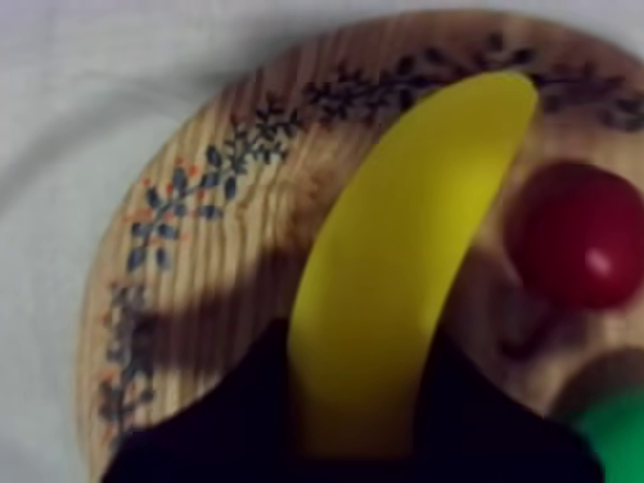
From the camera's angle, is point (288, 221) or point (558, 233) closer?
point (558, 233)

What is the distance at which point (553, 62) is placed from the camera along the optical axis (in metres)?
0.148

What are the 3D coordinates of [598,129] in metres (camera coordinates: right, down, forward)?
(0.095, -0.039, 0.151)

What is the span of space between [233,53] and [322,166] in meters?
0.050

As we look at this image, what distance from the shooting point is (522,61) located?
5.84 inches

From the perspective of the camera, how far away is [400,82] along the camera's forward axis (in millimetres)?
151

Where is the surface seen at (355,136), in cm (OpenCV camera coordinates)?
(1.0, -3.3, 15.5)

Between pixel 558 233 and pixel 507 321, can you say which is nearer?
pixel 558 233

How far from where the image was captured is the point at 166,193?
158 mm

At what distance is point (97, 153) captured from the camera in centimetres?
16.5

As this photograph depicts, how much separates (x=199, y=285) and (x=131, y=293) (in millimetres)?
25

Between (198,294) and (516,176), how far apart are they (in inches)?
4.41

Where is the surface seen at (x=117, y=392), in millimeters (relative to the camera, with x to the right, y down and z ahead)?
(-75, 54, 165)

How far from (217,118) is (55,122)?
0.221 ft

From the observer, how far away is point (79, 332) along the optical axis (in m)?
0.164

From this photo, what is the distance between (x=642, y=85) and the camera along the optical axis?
5.77 inches

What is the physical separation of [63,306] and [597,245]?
18.1 cm

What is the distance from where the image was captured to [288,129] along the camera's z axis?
0.155 meters

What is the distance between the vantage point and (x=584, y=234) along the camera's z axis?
0.393ft

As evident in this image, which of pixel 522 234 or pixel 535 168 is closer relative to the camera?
pixel 522 234

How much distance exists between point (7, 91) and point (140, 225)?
8.5cm
